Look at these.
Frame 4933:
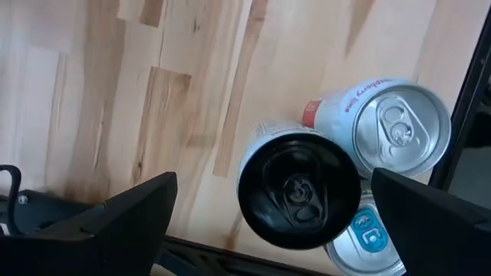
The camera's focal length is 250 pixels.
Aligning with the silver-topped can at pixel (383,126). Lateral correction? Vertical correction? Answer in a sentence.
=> You point straight at the silver-topped can at pixel (383,126) after moving 66 millimeters right and 15 millimeters up.
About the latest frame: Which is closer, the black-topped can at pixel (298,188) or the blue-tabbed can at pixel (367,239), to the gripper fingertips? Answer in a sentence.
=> Among the black-topped can at pixel (298,188) and the blue-tabbed can at pixel (367,239), the end effector's fingertips are closer to the black-topped can.
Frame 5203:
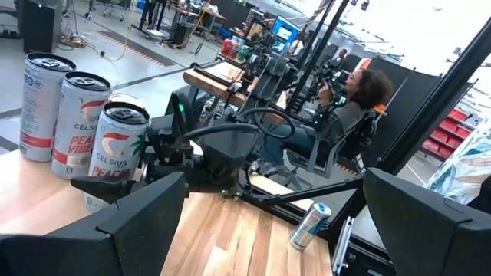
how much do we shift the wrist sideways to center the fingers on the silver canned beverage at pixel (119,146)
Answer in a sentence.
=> The side offset from the fingertips to the silver canned beverage at pixel (119,146) works out to 171 millimeters left.
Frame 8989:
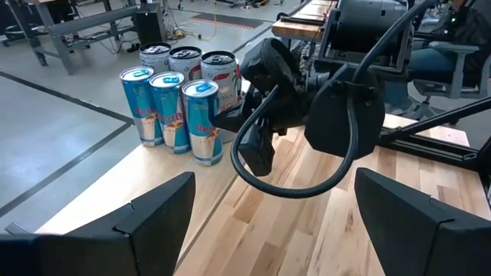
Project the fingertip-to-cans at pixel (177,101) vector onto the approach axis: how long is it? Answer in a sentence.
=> Moving straight along its axis, the tool tip reaches the level of the cans at pixel (177,101) after 275 millimeters.
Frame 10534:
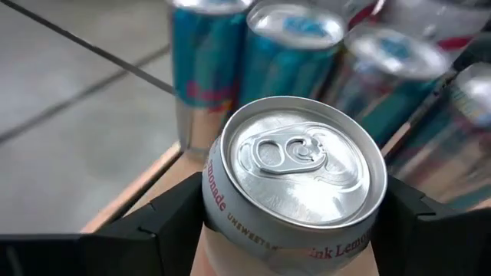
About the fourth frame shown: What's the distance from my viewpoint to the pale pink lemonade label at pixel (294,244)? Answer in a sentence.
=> From where the picture was taken, the pale pink lemonade label at pixel (294,244) is about 69 millimeters away.
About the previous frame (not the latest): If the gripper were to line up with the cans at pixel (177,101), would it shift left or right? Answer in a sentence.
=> Compared with the jaws, the cans at pixel (177,101) are off to the left.
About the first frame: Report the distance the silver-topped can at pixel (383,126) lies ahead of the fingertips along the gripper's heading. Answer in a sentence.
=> The forward offset of the silver-topped can at pixel (383,126) from the gripper's fingertips along the gripper's pointing direction is 37 millimeters.
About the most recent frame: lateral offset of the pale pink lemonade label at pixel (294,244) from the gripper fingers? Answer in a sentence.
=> The lateral shift required before the jaws line up with the pale pink lemonade label at pixel (294,244) is 3 millimeters right.
